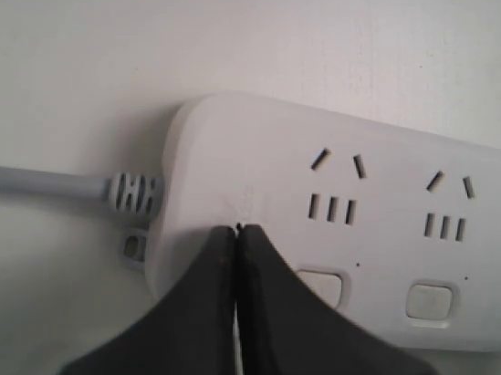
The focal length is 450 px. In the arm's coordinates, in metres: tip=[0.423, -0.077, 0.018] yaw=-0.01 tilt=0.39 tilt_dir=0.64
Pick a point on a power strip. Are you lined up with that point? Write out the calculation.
Power strip: pixel (400, 223)
Where the gripper would land: (202, 237)
Offset right in the picture ≈ 0.056 m
Offset up in the picture ≈ 0.009 m
Picture right, in the arm's axes = (cos(yaw), sin(yaw)) = (cos(-0.01), sin(-0.01)) = (1.000, -0.010)
Picture up, in the arm's axes = (-sin(yaw), cos(yaw)) = (0.010, 1.000)
Move = offset right × picture right + offset up × picture up = 0.056 × (1.000, -0.010) + 0.009 × (0.010, 1.000) = (0.056, 0.008) m
Goal = tip + move = (0.423, -0.077) + (0.056, 0.008) = (0.479, -0.069) m
Length of the move = √(0.056² + 0.008²) = 0.057 m
Lined up (within 0.02 m)? 0.057 ≥ 0.02, so no
